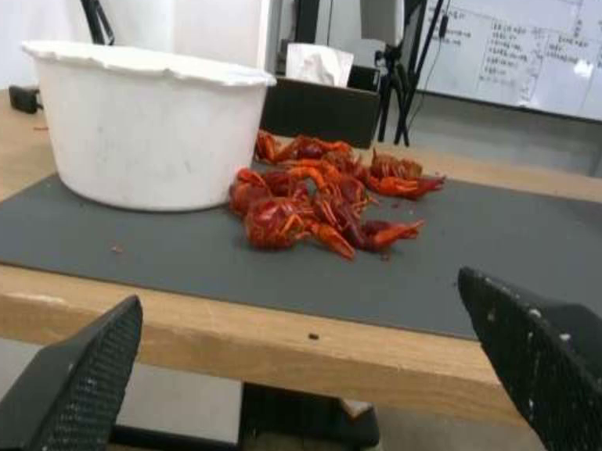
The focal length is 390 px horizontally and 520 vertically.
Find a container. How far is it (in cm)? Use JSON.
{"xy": [153, 130], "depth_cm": 28.9}
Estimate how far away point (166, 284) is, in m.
0.23
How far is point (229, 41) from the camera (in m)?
0.74
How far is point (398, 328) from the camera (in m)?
0.23
